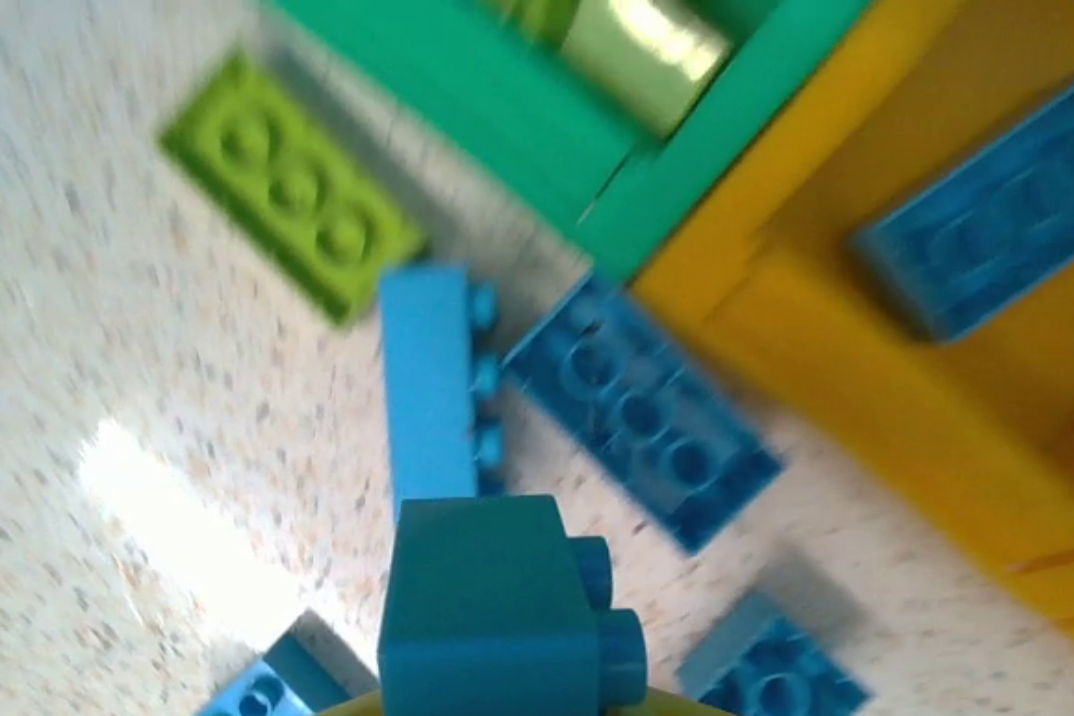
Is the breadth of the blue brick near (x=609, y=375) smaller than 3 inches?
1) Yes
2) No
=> 1
